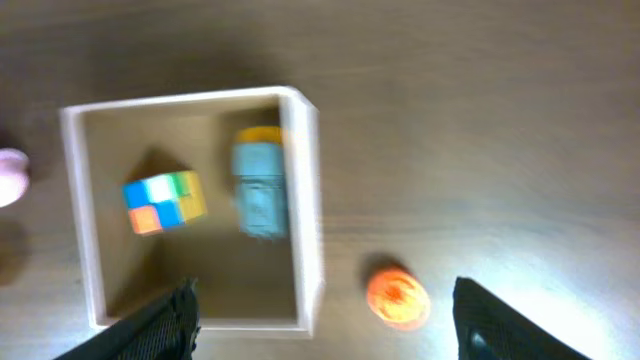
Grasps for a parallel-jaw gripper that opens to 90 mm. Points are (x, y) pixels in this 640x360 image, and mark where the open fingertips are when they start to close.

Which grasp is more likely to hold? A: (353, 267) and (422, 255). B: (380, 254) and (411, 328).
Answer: B

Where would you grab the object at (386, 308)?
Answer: [[362, 298], [429, 284]]

